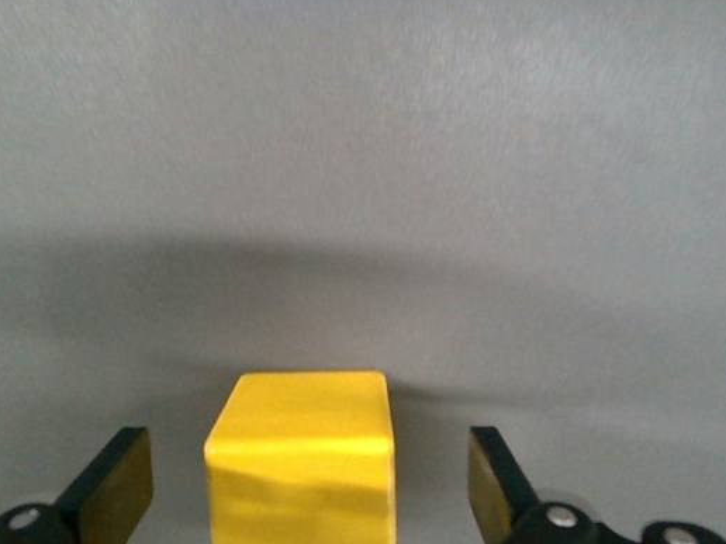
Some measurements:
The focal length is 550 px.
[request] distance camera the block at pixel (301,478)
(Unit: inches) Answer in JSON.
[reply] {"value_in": 5.2}
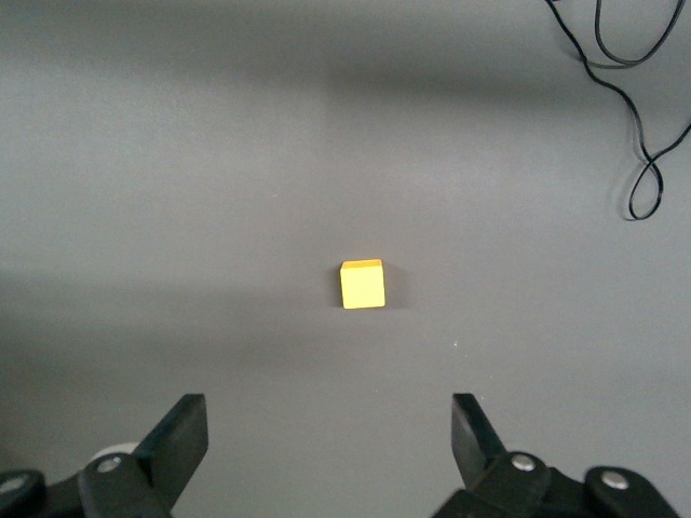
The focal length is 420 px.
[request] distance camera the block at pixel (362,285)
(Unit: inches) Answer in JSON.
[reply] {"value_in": 19.5}
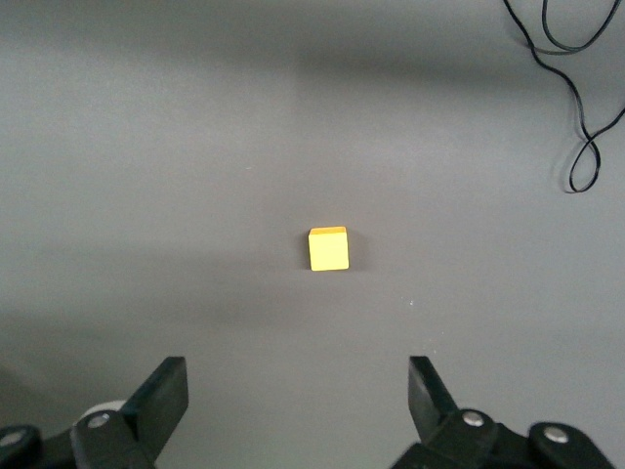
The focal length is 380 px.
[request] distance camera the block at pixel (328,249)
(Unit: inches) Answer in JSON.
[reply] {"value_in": 19.5}
